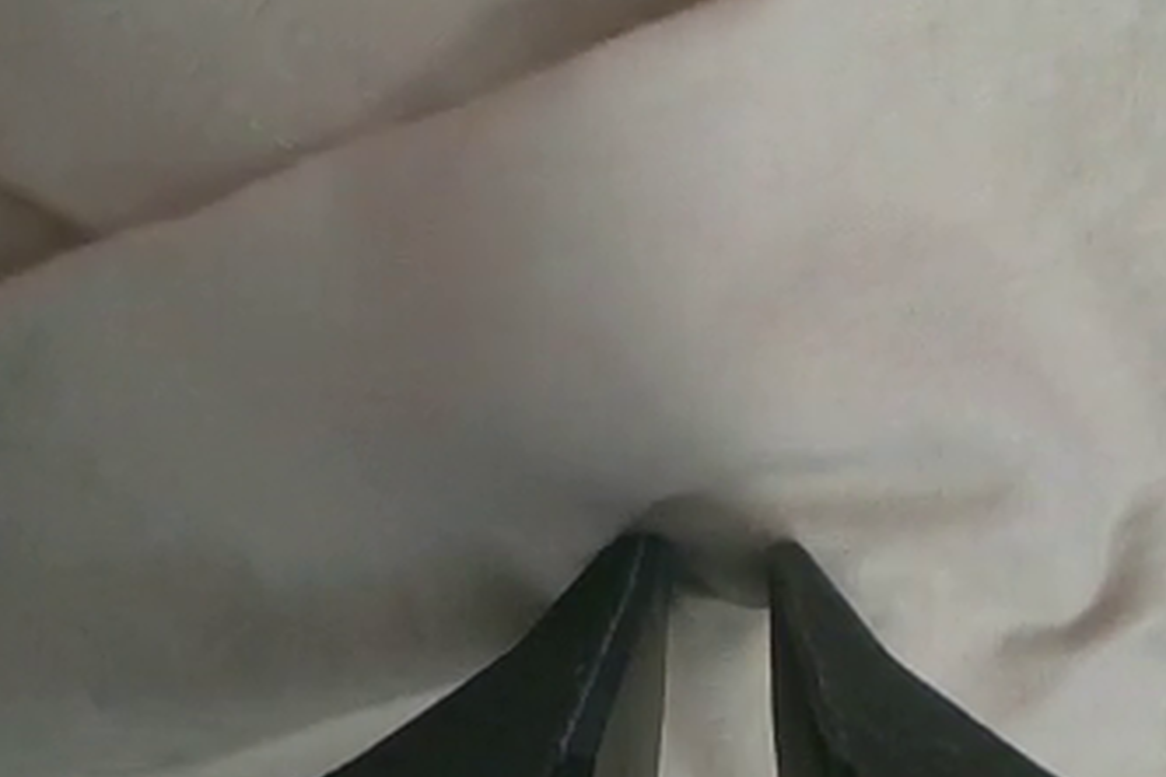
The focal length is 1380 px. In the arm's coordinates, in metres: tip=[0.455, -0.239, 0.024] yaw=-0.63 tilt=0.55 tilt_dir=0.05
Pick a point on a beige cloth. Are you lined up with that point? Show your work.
Beige cloth: at (1101, 92)
Going straight down, the gripper lands at: (694, 551)
Error right in the picture ≈ 0.048 m
Error up in the picture ≈ 0.046 m
Picture right, in the arm's axes = (cos(yaw), sin(yaw)) = (cos(-0.63), sin(-0.63)) = (0.808, -0.589)
Picture up, in the arm's axes = (-sin(yaw), cos(yaw)) = (0.589, 0.808)
Move = error right × picture right + error up × picture up = 0.048 × (0.808, -0.589) + 0.046 × (0.589, 0.808) = (0.066, 0.009) m
Target = tip + move = (0.455, -0.239) + (0.066, 0.009) = (0.521, -0.230) m
Distance to move = √(0.066² + 0.009²) = 0.067 m
Lined up (within 0.02 m)? 0.067 ≥ 0.02, so no
